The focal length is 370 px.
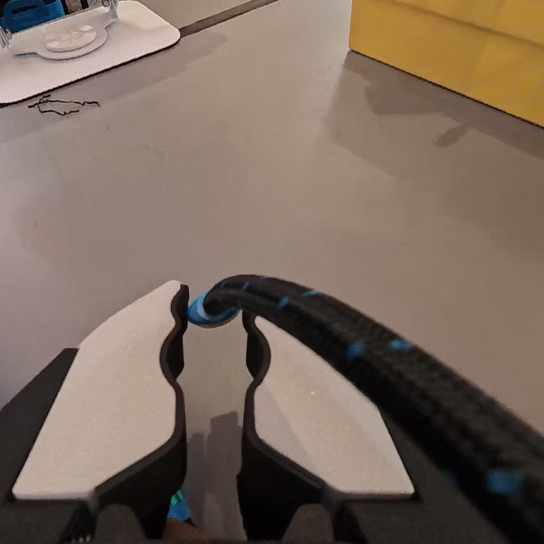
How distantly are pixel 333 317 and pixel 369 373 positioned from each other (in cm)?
1.1

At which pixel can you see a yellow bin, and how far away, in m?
(497, 26), 0.323 m

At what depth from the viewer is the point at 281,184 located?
298mm

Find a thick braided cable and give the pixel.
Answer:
(415, 402)

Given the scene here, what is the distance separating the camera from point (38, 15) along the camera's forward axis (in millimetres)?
1652

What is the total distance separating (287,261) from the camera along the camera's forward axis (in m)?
0.251

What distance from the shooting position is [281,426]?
0.071 m

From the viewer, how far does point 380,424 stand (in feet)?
0.246

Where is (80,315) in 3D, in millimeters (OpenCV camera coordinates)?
(-122, 29, 219)

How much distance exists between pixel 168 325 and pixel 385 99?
1.122 ft

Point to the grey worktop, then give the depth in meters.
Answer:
(256,180), 0.301 meters

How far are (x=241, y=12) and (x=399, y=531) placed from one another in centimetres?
56.9

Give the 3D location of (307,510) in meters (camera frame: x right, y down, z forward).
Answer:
(0.005, 0.038, 0.056)

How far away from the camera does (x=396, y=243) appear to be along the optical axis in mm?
262

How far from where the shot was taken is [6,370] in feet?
0.635

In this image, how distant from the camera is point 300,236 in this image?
265 millimetres

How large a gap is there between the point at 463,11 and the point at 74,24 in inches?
16.51
